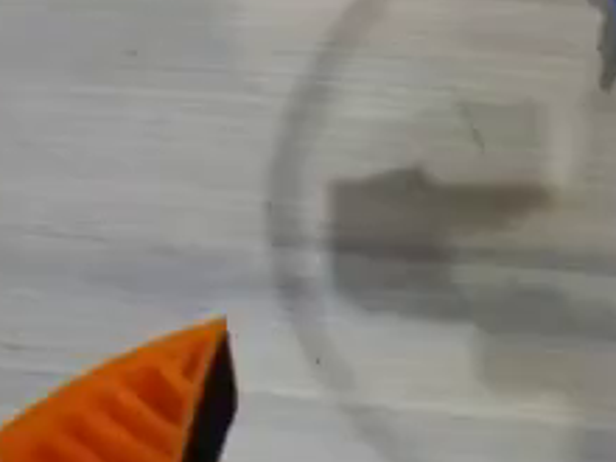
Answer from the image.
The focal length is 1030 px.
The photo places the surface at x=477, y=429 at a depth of 14 in.
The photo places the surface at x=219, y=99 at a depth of 14 in.
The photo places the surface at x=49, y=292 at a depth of 15 in.
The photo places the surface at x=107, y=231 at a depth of 15 in.
